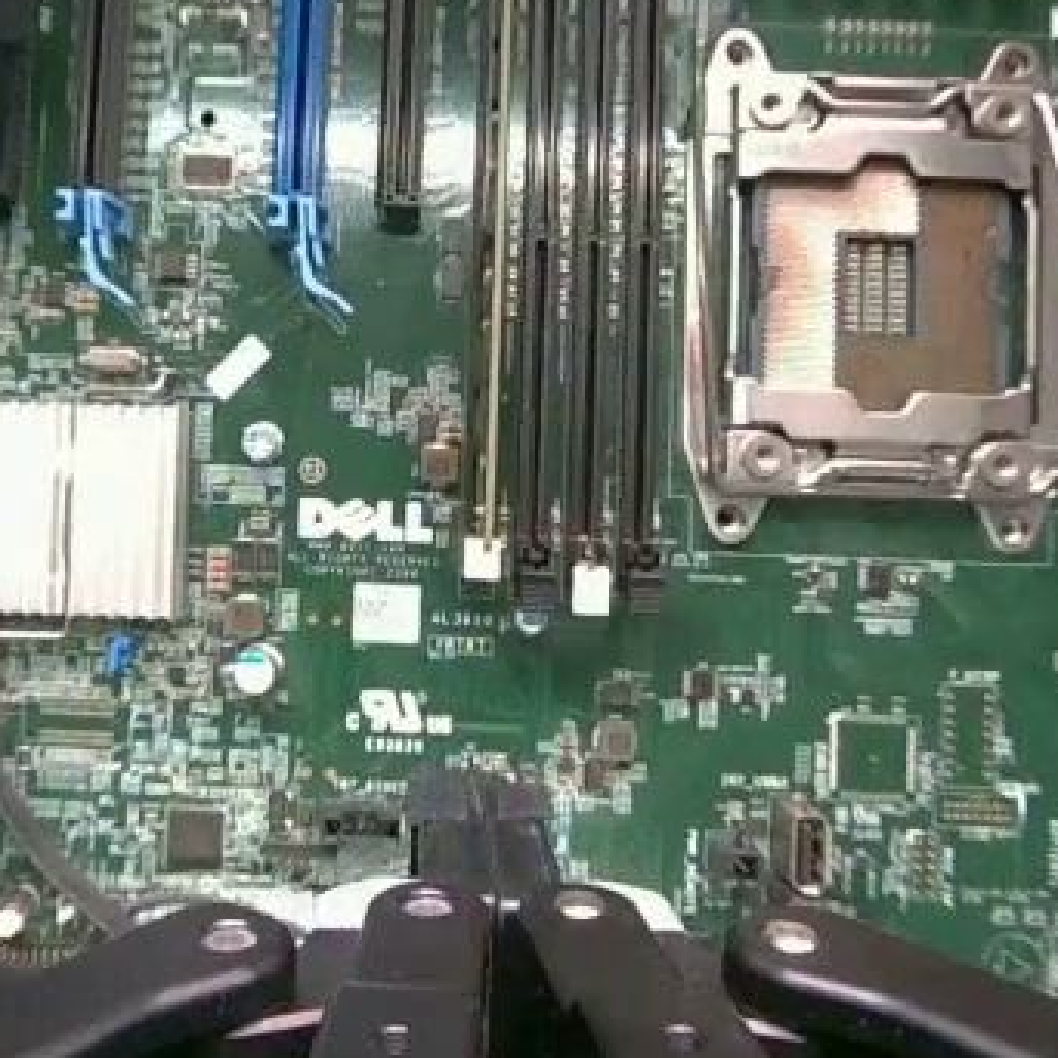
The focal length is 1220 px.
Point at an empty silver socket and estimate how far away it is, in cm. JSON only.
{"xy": [877, 286], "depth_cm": 24.2}
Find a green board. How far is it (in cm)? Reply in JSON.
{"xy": [443, 576], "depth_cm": 24.1}
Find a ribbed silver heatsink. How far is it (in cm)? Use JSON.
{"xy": [63, 511], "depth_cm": 23.5}
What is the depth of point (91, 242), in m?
0.231
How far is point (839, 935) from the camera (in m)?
0.101
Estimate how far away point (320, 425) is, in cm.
24.3
